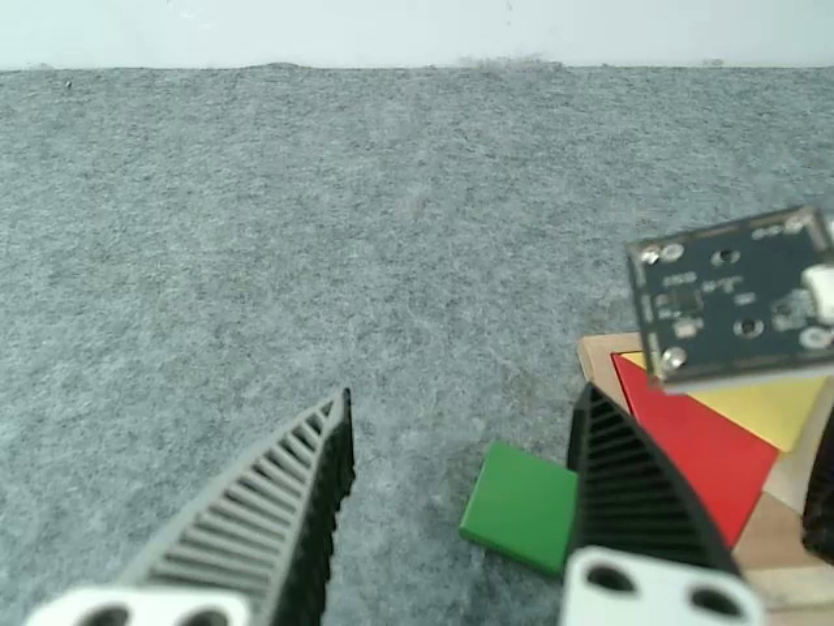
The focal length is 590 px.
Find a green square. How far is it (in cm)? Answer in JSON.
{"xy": [521, 506], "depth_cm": 18.6}
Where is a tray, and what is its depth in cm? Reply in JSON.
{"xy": [603, 355], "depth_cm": 22.1}
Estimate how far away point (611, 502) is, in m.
0.091
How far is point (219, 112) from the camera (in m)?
0.307
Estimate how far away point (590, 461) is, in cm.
10.1
